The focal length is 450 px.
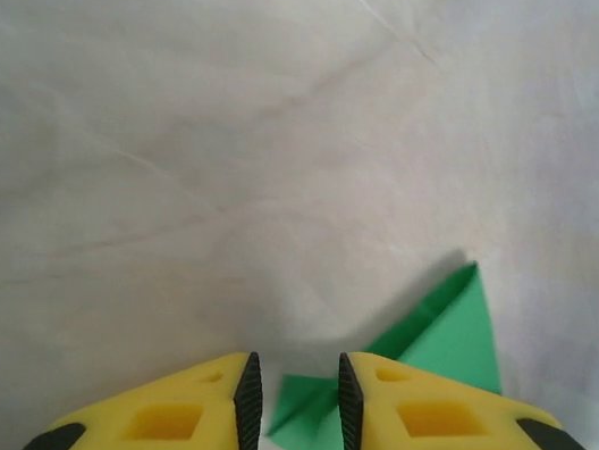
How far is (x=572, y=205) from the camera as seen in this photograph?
0.183m

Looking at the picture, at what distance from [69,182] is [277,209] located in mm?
40

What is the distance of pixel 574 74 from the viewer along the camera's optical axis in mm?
171

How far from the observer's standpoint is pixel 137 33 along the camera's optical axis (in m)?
0.072

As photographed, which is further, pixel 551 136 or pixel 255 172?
pixel 551 136

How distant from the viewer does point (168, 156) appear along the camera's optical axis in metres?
0.078

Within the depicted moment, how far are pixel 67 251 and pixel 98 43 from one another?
33 millimetres

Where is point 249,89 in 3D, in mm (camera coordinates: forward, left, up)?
(86, 10, 27)

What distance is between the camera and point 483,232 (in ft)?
0.474

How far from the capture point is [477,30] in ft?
0.424

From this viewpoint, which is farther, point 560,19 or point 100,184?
point 560,19

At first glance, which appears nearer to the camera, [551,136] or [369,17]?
[369,17]

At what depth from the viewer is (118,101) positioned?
72 mm

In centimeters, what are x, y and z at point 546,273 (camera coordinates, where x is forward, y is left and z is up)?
(17.6, -9.7, -1.9)

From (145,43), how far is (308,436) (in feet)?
0.304

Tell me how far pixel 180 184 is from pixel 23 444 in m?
0.049

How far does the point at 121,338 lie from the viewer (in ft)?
0.256

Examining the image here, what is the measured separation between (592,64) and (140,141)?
18.8 cm

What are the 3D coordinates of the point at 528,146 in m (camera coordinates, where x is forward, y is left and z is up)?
(0.155, -0.080, 0.028)

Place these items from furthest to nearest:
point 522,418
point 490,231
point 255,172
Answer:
1. point 490,231
2. point 255,172
3. point 522,418

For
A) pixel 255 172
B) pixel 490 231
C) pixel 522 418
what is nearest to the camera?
pixel 522 418

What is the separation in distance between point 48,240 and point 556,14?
0.579ft

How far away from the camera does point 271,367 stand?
9.9 centimetres
